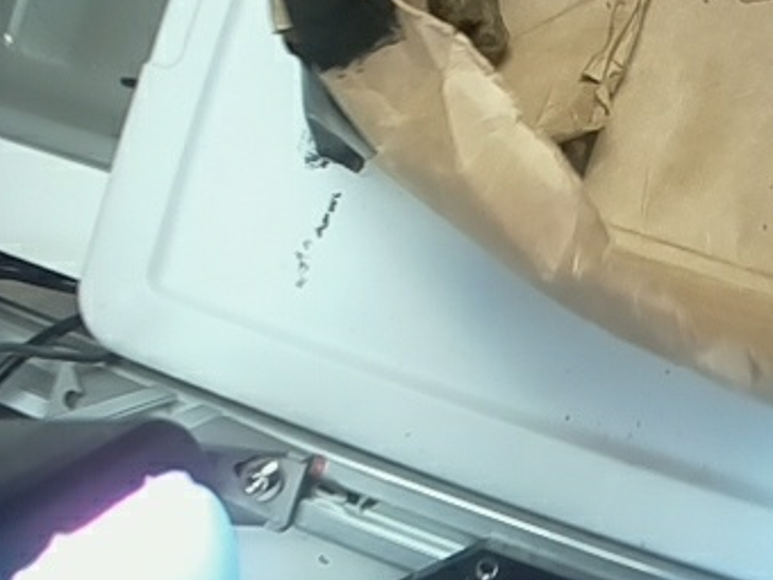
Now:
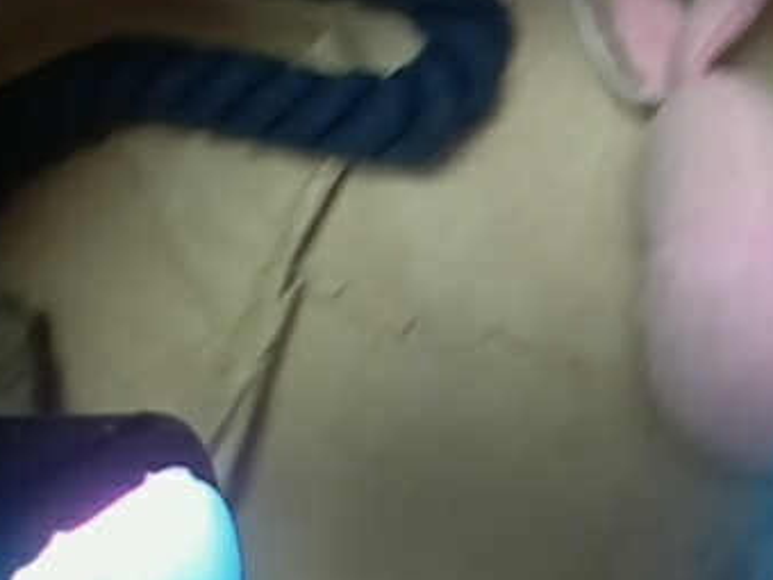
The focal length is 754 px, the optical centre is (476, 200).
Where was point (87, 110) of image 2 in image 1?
out of view
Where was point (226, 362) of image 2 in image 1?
[614, 5]
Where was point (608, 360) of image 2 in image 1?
out of view
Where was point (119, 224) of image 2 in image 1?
out of view
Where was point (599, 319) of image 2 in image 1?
out of view
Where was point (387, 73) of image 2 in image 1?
out of view
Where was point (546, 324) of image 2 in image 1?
out of view
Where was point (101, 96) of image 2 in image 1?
out of view
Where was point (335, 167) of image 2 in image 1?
out of view
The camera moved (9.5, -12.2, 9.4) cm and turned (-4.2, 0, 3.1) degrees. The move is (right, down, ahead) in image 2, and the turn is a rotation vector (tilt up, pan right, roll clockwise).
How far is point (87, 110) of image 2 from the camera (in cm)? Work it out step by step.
In image 1: out of view, so can't triangulate
Depth ≈ 15.5 cm
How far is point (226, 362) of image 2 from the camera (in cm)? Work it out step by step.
In image 1: (614, 5)
Lens distortion: small
Corrected for the turn = (614, 5) rotated by (4.2, 0, -3.1) degrees = (605, -63)
Disparity in y = -63 − 362 = -425 px
Pixels from centre = -63 − 200 = -263 px
Depth = (focal length × move down − pixels from centre × move ahead) ÷ disparity = (754 × (-12.2) − (-263) × 9.4) ÷ (-425) = (-9198.8 − (-2472.2)) ÷ (-425) = -6726.6 ÷ (-425) = 15.8 cm
